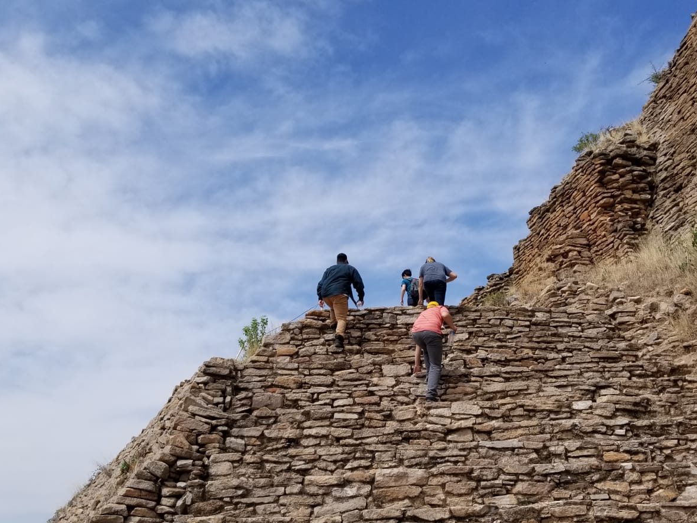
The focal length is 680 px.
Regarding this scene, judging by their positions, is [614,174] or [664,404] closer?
[664,404]

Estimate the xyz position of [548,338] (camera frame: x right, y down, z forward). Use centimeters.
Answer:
(287, 111, 981)

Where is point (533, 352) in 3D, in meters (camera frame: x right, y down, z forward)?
(2.59, 1.27, 9.56)

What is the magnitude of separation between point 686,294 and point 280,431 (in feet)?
21.0

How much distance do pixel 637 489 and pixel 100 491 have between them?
6.70 metres

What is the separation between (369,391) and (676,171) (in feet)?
30.2

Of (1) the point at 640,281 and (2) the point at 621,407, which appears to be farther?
(1) the point at 640,281

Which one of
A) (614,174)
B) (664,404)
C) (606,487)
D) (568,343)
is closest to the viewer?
(606,487)

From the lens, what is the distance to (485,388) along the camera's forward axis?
8.66 meters

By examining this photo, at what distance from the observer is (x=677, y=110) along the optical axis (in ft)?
48.9

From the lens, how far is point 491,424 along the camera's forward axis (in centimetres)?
791

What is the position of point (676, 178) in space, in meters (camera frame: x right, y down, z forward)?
(6.74, -1.70, 14.06)

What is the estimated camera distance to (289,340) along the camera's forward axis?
940cm

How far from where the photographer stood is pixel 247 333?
34.7 ft

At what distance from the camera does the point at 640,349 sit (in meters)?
9.69

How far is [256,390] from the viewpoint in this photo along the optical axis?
8.57m

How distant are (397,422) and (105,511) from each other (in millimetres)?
3323

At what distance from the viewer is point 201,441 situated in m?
7.66

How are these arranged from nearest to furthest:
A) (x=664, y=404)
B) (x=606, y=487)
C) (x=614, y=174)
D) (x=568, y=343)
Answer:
(x=606, y=487)
(x=664, y=404)
(x=568, y=343)
(x=614, y=174)

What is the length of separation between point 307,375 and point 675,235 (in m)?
8.20

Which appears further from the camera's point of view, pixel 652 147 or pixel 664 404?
pixel 652 147

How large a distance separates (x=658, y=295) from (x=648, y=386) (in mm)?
2471

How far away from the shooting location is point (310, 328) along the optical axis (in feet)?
31.6
